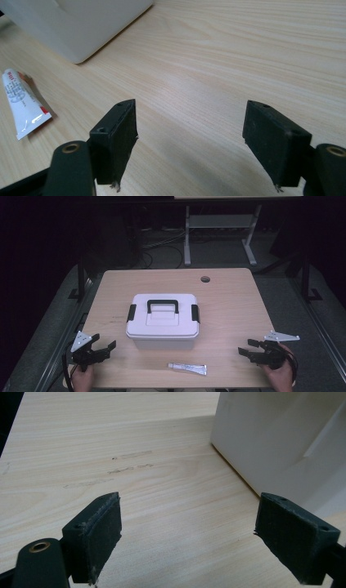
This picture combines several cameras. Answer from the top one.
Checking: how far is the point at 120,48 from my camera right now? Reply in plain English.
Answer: The camera's distance to the point at 120,48 comes out to 23.0 cm.
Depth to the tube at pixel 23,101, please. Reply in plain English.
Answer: From the lens, the tube at pixel 23,101 is about 19.1 cm away.
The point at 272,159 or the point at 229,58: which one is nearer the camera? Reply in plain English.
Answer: In this photo, of the point at 272,159 and the point at 229,58, the one closer to the camera is the point at 272,159.
